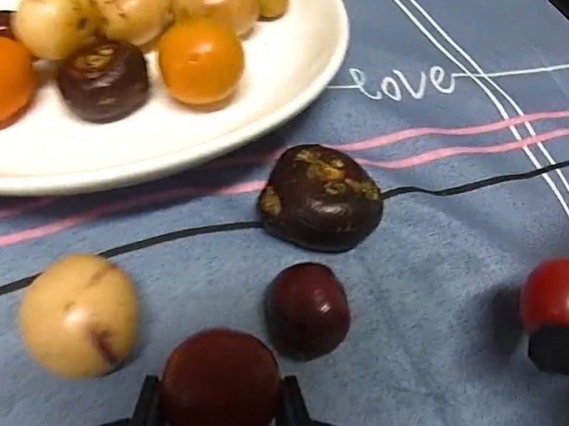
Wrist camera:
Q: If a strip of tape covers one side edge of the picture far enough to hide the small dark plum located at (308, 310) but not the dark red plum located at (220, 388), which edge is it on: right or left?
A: Right.
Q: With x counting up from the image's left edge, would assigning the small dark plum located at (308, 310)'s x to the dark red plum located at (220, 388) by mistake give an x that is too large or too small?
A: Too large.
